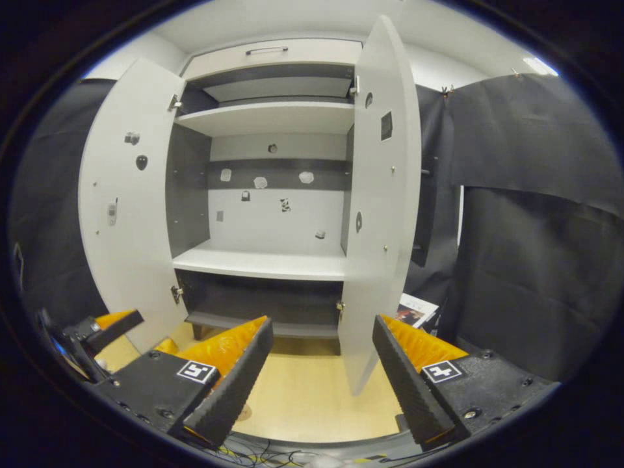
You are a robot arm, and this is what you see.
Question: How far back from the lens is the spot at pixel (184,249)?
Answer: 0.552 m

Question: In this picture, how far from the camera is the spot at pixel (277,149)?
Answer: 0.634 m

Question: Is the spot at pixel (307,207) less than 1 m away from where the picture was taken? Return a boolean.
Answer: true

Question: I need to know: is the spot at pixel (337,366) over 0.29 m from the camera? Return a boolean.
Answer: true

Question: In the actual world, the spot at pixel (316,359) is how far from the spot at pixel (208,222)?
Answer: 0.634 m

Question: How much extra distance from the camera does the spot at pixel (208,222) have compared with the spot at pixel (316,359)?
Answer: 0.169 m

Question: Quick one: depth of the spot at pixel (272,186)?
Answer: 0.663 m

Question: Distance, the spot at pixel (337,366) to the spot at pixel (307,207)?
Answer: 0.573 m

